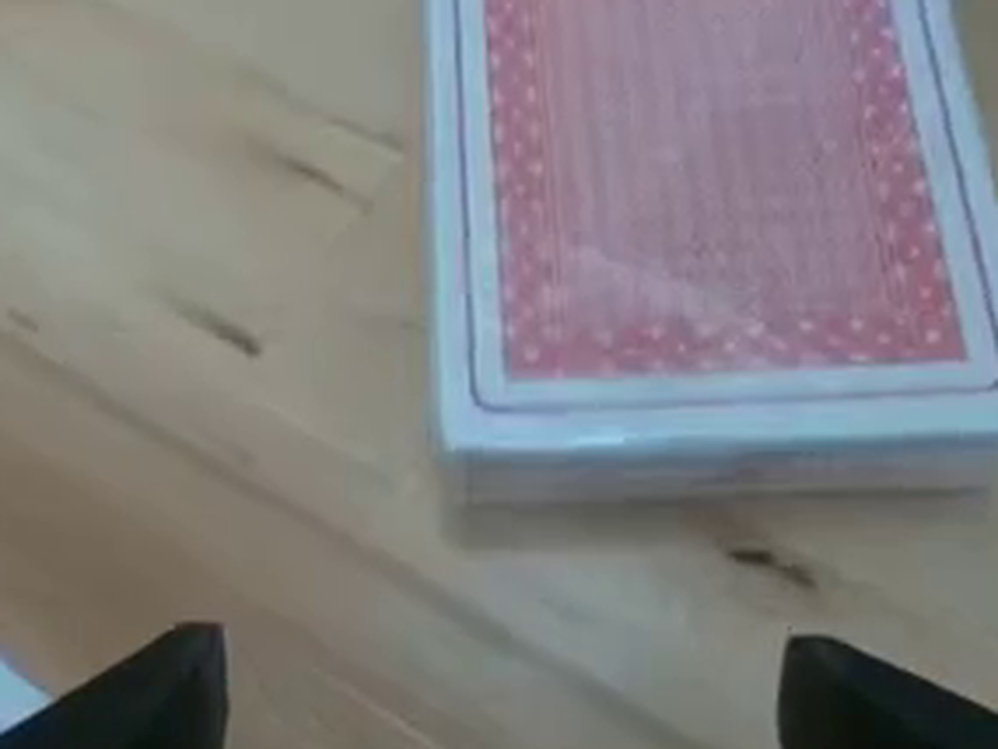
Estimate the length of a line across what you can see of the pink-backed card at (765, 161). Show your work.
True size ≈ 6.6 cm
Endpoints: (433, 174), (986, 154)
Size in the image = √((986 - 433)² + (174 - 154)²) = 553 px
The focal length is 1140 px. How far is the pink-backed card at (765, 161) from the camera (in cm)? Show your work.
Distance = focal length × true size / size in the image = 1140 × 6.6 / 553 = 13.6 cm
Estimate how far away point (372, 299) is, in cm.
15.5
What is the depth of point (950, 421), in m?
0.12
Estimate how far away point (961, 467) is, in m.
0.13
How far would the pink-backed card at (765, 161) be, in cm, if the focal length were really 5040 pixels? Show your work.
Distance = focal length × true size / size in the image = 5040 × 6.6 / 553 = 60.2 cm
